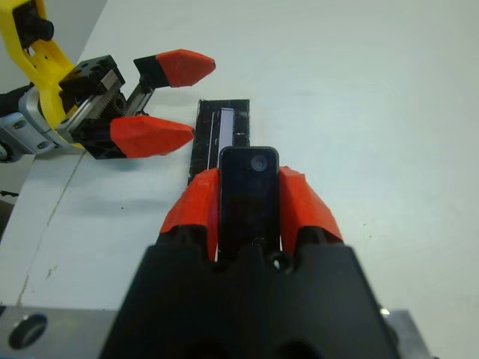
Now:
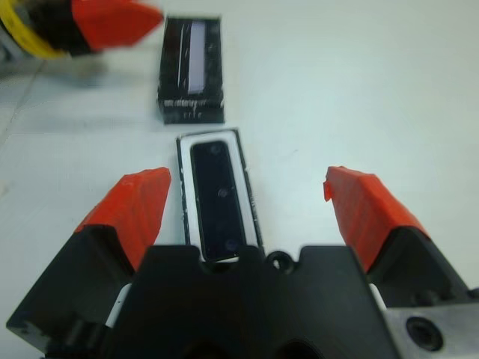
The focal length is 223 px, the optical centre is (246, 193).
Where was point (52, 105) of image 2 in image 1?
[95, 186]
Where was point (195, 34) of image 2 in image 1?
[225, 119]
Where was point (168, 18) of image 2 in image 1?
[201, 101]
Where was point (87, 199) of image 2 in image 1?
[119, 288]
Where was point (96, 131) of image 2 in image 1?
[131, 214]
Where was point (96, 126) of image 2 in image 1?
[131, 209]
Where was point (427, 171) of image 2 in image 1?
out of view
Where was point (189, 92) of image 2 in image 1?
hidden
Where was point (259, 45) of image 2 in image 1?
[288, 118]
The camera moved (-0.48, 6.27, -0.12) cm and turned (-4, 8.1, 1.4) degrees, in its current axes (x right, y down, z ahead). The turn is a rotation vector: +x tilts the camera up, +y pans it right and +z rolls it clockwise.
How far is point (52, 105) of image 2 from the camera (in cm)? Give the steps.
Same point in image 1: (95, 186)
Lens distortion: small
Without the rotation = (95, 186) rotated by (4, -8.1, -1.4) degrees = (43, 173)
Disparity in y = 173 - 105 = 68 px
Pixels from centre = 173 - 193 = -20 px
Depth = (focal length * move down - pixels from centre * move ahead) / disparity = (223 * 6.27 - (-20) * (-0.12)) / 68 = (1398.21 - 2.4) / 68 = 1395.81 / 68 = 20.5 cm
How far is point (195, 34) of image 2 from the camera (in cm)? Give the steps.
Same point in image 1: (225, 119)
Lens distortion: small
Without the rotation = (225, 119) rotated by (4, -8.1, -1.4) degrees = (189, 100)
Disparity in y = 100 - 34 = 66 px
Pixels from centre = 100 - 193 = -93 px
Depth = (focal length * move down - pixels from centre * move ahead) / disparity = (223 * 6.27 - (-93) * (-0.12)) / 66 = (1398.21 - 11.16) / 66 = 1387.05 / 66 = 21.0 cm
